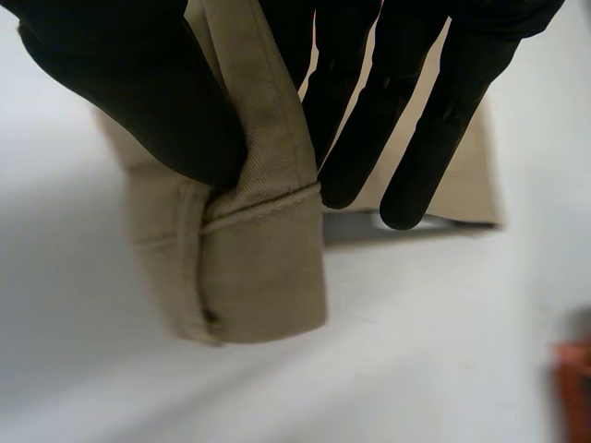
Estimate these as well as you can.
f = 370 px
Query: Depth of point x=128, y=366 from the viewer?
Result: ~16.6 centimetres.
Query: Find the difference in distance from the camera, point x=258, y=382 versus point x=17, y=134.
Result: ~2.9 centimetres.
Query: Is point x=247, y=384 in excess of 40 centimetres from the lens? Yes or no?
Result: No.
